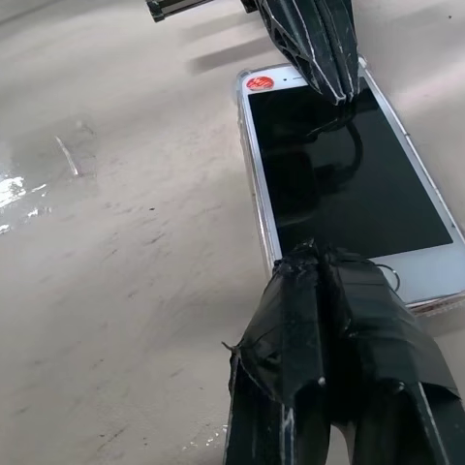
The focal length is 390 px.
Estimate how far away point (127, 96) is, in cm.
19.0
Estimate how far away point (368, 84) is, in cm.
15.8
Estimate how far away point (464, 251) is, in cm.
11.0
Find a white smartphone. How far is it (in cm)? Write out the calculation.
Pixel: (378, 205)
Edges: (256, 203), (424, 169)
Apparent size = sqrt((424 - 256)^2 + (203 - 169)^2) = 171 px
Physical size: about 5.9 cm
Depth = focal length * physical size / apparent size = 390 * 5.9 / 171 = 13.5 cm
